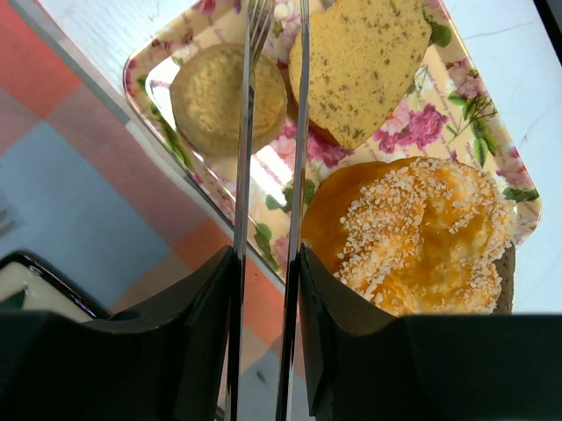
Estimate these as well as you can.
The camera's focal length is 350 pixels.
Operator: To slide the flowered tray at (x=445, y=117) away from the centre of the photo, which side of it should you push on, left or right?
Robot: left
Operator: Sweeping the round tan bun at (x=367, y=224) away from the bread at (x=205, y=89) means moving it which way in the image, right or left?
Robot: right
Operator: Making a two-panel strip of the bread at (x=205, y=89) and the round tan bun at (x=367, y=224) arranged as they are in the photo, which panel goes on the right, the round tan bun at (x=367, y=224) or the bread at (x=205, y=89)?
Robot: the round tan bun
